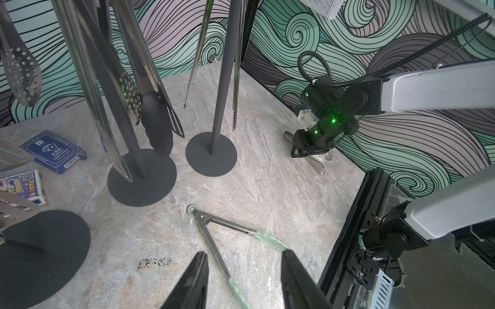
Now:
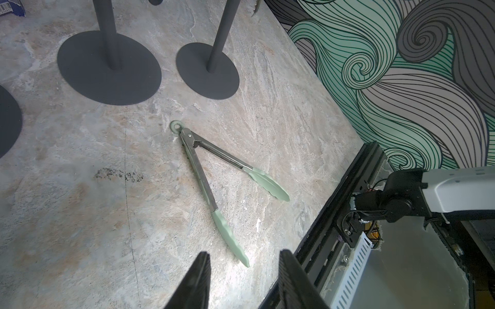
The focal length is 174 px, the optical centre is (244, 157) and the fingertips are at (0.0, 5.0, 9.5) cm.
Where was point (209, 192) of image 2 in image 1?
[222, 263]
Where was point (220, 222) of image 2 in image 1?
[234, 290]
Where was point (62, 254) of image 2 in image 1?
out of view
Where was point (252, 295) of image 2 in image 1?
out of view
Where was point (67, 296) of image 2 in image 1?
out of view
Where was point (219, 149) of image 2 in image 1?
[226, 222]
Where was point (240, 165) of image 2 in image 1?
[246, 231]
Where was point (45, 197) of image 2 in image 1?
[107, 292]
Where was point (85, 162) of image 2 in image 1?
[130, 258]
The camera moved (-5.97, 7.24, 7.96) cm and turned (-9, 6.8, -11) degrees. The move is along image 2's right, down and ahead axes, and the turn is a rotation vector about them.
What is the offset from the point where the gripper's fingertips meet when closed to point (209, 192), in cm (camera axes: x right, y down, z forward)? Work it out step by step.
In image 1: (222, 263)
Lens distortion: small, but non-square pixels can throw off triangulation
Estimated depth ≈ 27.1 cm
Right of the camera ≈ -5.5 cm
Down from the camera ≈ 5.1 cm
Offset = (right, down, depth) - fingertips = (-5.5, 5.1, 27.1) - (0.0, 5.0, 9.5) = (-5.5, 0.1, 17.6) cm
If I closed now, would that point be between the fingertips? no
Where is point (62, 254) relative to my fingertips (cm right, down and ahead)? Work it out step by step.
In image 1: out of view, so can't triangulate
Estimated depth ≈ 19.6 cm
Right of the camera ≈ -20.7 cm
Down from the camera ≈ 10.3 cm
Offset = (right, down, depth) - fingertips = (-20.7, 10.3, 19.6) - (0.0, 5.0, 9.5) = (-20.7, 5.3, 10.1) cm
If I closed now, would that point be between the fingertips? no
